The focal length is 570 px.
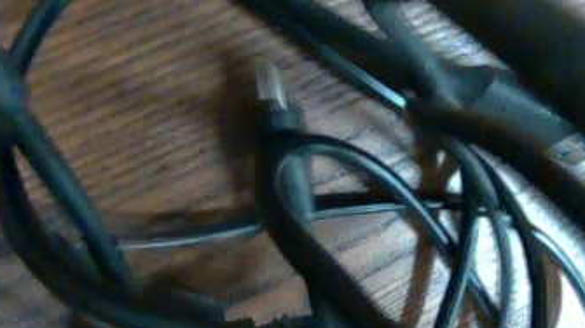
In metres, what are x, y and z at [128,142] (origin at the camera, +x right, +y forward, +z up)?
(-0.029, 0.101, 0.004)

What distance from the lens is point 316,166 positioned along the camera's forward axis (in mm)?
116

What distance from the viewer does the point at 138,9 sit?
0.314ft

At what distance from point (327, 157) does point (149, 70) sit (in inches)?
1.53

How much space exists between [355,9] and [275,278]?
56 mm

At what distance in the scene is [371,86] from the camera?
0.369ft

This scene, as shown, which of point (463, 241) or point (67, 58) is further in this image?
point (463, 241)

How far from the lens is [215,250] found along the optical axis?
0.363ft

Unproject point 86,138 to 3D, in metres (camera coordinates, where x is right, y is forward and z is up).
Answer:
(-0.035, 0.098, 0.004)

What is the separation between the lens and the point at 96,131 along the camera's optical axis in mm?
98

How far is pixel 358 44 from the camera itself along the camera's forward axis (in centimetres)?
10.7

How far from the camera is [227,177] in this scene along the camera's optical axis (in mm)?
108

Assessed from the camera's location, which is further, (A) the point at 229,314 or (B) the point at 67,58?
(A) the point at 229,314

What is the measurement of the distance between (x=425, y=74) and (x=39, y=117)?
71 millimetres

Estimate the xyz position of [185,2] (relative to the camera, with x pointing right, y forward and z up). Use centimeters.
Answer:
(-1.8, 9.8, 2.8)

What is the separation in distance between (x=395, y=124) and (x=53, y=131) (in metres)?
0.07

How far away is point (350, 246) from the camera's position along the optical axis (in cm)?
12.2

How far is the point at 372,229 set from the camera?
122 millimetres
